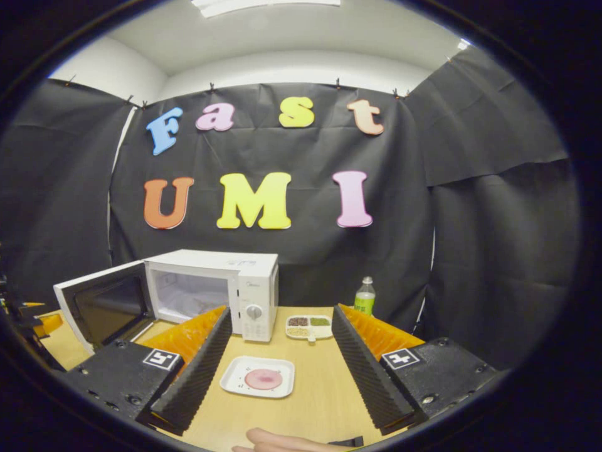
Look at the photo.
What distance separates the snack tray seen at [309, 326] from the camera? (Unit: millimetres) No need to be exact. Number only. 610
Tell me how far into the scene the spot at pixel [232, 223] sits, measured from the camera. (Unit: millimetres) No need to be exact. Number only. 877
What distance is the spot at pixel [145, 248] from the camera at? (Unit: millimetres) No need to be exact. Number only. 766
Verify: the spot at pixel [274, 306] has smaller depth from the camera than the spot at pixel [211, 141]. (yes/no) yes
What distance is the spot at pixel [178, 301] from the camera at? (Unit: millimetres) No need to be exact. Number only. 606
Depth of the spot at pixel [118, 248] from the viewer? (Unit: millimetres) No need to be exact. Number only. 700
